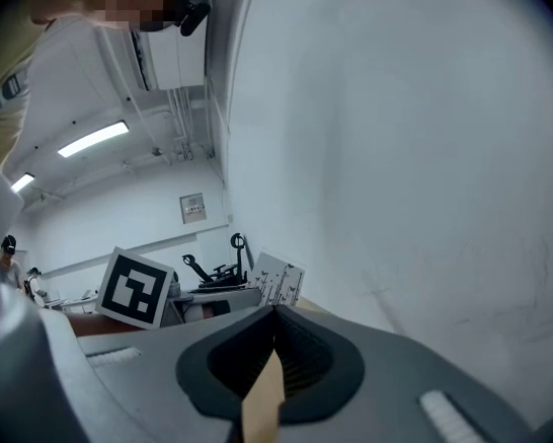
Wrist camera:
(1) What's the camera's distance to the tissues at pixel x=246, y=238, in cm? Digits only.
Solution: can't see any tissues
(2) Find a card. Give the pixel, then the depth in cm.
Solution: x=278, y=278, 24.4 cm
